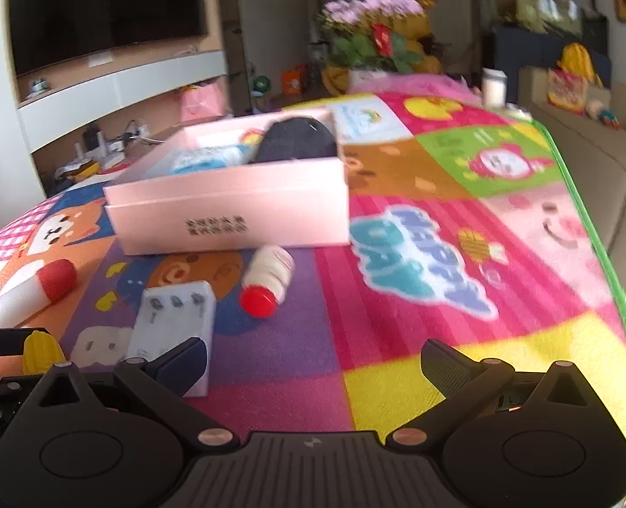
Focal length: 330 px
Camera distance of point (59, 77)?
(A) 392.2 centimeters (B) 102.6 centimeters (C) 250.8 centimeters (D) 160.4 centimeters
(B) 102.6 centimeters
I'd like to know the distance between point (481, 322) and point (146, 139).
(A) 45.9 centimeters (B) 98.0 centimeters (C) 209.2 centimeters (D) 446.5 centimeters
(C) 209.2 centimeters
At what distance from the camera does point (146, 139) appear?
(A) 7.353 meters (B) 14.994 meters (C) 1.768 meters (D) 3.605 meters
(C) 1.768 meters
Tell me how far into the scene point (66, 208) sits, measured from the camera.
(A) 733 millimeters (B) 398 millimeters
(B) 398 millimeters
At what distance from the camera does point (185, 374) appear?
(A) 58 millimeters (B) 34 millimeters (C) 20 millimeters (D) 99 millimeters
(D) 99 millimeters
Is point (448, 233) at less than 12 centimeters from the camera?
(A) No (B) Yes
(A) No
